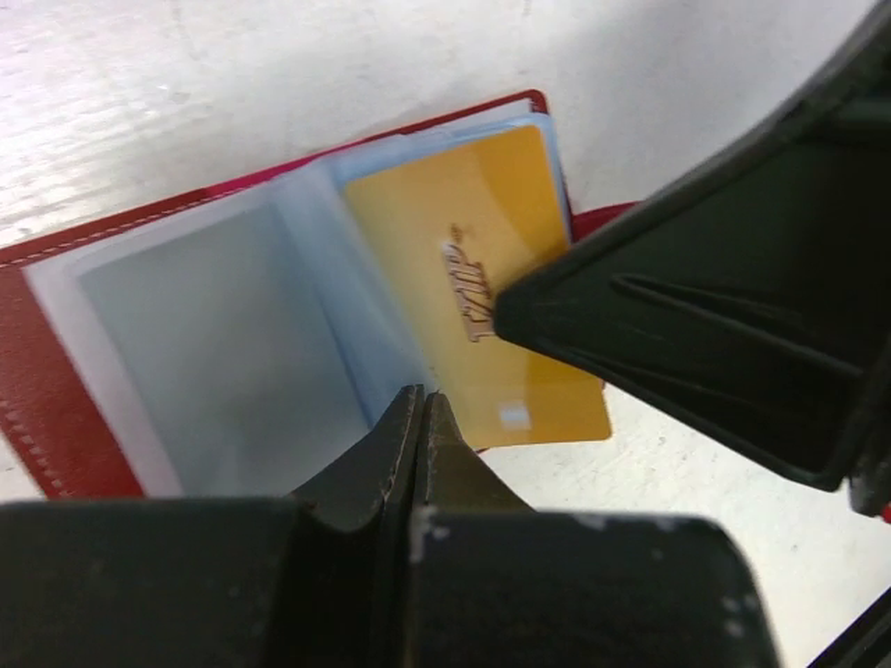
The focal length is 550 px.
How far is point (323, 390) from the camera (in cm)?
15.8
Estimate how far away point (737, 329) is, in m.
0.105
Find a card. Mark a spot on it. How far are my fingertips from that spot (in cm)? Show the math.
Where the fingertips would meet: at (424, 403), depth ≈ 14.9 cm
Card: at (455, 221), depth ≈ 13.8 cm
Ahead = object depth - fingertip depth = 13.8 - 14.9 = -1.1 cm
Right of the fingertips ≈ 0.8 cm
Down from the fingertips ≈ -4.7 cm
Distance = √(ahead² + right² + down²) = √((-1.1)² + 0.8² + (-4.7)²) = 4.9 cm
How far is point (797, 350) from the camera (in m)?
0.098
